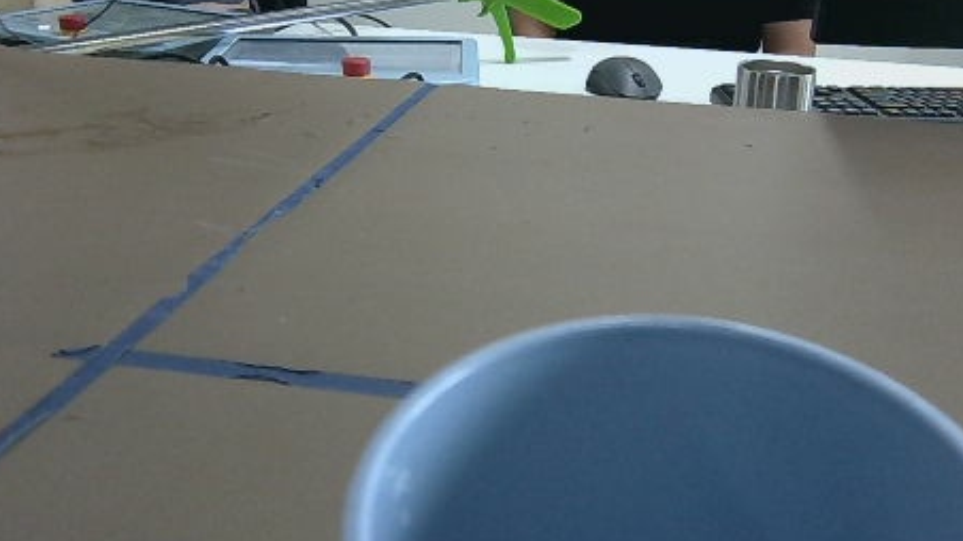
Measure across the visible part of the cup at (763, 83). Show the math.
True size ~ 5.6 cm
Edges: (735, 81), (813, 87)
Size in the image = sqrt((813 - 735)**2 + (87 - 81)**2) = 78 px
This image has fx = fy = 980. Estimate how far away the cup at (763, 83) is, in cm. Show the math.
Depth = focal length * true size / size in the image = 980 * 5.6 / 78 = 70.4 cm
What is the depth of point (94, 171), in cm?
51.2
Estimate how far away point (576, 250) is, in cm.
44.0
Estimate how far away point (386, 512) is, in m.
0.127
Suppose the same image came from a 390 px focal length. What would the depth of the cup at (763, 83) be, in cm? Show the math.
Depth = focal length * true size / size in the image = 390 * 5.6 / 78 = 28.0 cm
